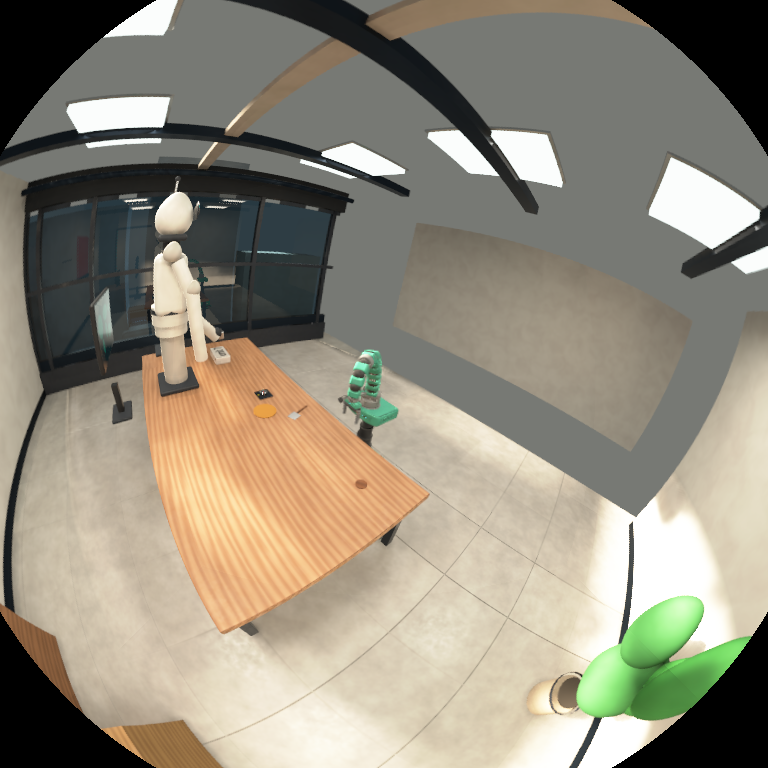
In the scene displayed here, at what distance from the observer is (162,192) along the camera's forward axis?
2.26 m

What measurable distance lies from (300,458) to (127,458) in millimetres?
2166

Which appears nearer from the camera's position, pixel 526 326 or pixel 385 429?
pixel 385 429

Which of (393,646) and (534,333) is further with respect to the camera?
(534,333)

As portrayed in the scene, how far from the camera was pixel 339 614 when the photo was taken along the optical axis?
4.506 feet

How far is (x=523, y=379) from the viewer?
19.397 feet

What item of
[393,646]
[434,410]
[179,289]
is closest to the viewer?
[393,646]

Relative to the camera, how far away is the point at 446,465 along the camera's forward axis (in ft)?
10.11

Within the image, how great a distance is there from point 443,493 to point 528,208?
11.333 ft

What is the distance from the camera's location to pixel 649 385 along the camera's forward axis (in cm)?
377.2

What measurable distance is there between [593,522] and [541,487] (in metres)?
0.94

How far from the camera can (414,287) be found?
7.45m

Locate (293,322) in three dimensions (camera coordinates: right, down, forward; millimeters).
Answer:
(-1892, -1286, 5314)

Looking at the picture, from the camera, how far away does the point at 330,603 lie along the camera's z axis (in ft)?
4.72

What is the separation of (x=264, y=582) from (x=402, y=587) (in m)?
1.20

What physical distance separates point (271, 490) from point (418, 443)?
223.6cm

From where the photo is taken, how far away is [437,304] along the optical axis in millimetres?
7087

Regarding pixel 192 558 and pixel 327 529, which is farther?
pixel 327 529

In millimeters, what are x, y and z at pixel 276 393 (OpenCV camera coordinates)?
(-994, 88, 2354)

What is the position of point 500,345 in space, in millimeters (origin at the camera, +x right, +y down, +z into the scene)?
(2861, -945, 6147)

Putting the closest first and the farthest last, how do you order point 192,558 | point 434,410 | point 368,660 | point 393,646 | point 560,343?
1. point 192,558
2. point 368,660
3. point 393,646
4. point 434,410
5. point 560,343

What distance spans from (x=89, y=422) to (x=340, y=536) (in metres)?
3.62

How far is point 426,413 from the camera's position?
406.4 cm
